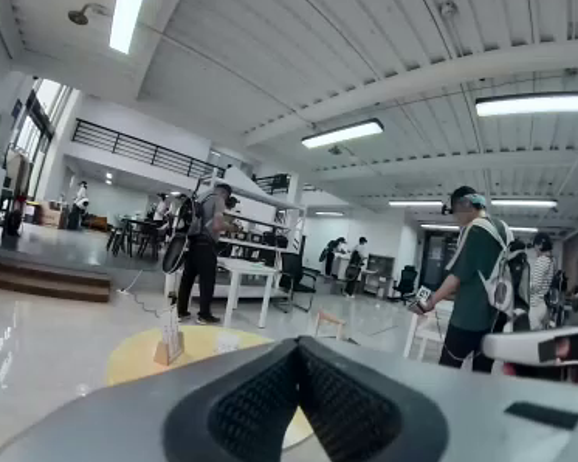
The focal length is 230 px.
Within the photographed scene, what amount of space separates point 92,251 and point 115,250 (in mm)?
438

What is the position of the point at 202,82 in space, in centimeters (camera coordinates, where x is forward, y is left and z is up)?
(260.4, 112.2, 190.7)

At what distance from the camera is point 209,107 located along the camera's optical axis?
3200 mm

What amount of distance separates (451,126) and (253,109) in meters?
2.685

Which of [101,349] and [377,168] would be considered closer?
[101,349]

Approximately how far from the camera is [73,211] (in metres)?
5.427

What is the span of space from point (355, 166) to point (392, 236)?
1826mm

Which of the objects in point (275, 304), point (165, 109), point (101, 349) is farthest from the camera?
point (275, 304)

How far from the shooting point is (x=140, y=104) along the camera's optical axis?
2.899 meters

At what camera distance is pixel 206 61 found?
2.185 metres

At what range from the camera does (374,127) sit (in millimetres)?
2349

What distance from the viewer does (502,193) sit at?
3748 millimetres

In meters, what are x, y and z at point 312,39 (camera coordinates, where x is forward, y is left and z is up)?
(1.730, -0.207, 1.716)

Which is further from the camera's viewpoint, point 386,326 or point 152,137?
point 152,137

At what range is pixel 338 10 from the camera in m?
1.379

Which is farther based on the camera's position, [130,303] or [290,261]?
[290,261]

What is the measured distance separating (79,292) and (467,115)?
16.209ft

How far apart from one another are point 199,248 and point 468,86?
10.653 feet

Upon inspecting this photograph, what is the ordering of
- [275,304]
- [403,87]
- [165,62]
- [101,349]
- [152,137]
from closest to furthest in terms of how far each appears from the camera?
[101,349], [403,87], [165,62], [275,304], [152,137]

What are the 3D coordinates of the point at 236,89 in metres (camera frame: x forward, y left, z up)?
(2.671, 0.676, 1.816)

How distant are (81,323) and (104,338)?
370 mm

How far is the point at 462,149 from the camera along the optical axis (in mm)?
2851

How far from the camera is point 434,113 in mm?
2330
